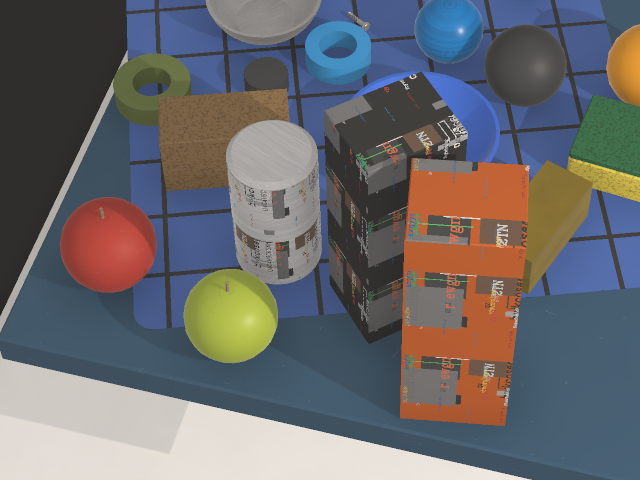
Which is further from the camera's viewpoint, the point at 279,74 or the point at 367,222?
the point at 279,74

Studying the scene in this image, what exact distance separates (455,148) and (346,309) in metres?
0.200

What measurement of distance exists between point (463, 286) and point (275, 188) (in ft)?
0.592

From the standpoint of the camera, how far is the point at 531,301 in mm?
1256

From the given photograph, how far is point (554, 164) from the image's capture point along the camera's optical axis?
1.283 metres

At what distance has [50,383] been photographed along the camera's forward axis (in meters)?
2.007

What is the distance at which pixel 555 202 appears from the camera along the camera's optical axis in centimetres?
126.0

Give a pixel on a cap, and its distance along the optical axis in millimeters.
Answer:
[266, 75], 1379 millimeters

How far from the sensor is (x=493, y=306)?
42.32 inches

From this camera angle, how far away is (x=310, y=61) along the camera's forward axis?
4.562 ft

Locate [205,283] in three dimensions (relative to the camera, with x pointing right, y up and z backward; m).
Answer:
(-0.083, -0.031, -1.201)

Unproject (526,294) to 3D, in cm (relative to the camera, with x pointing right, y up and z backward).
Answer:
(15.6, -4.1, -126.0)

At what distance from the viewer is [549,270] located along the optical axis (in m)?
1.273

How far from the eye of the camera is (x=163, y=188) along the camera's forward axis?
1331mm

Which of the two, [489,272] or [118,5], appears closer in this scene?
[489,272]

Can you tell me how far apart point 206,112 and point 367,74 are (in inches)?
6.59

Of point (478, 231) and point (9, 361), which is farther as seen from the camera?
point (9, 361)

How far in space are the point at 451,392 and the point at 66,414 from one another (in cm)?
91.3
